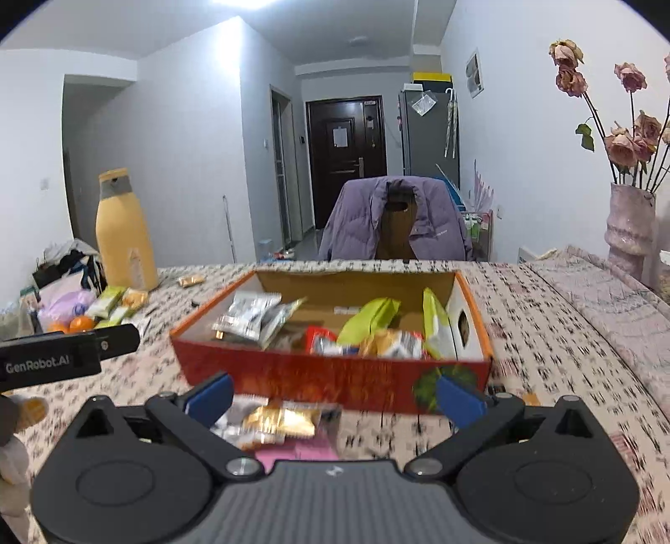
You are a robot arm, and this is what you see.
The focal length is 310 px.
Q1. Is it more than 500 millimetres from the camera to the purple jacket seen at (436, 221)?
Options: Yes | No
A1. Yes

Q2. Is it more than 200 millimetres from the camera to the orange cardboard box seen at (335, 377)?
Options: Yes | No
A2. Yes

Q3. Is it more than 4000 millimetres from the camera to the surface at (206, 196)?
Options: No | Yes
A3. No

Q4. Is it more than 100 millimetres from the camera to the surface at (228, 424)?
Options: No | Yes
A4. Yes

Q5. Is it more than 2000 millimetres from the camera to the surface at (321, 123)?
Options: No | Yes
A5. Yes

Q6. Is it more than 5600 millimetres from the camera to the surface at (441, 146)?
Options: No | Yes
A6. No

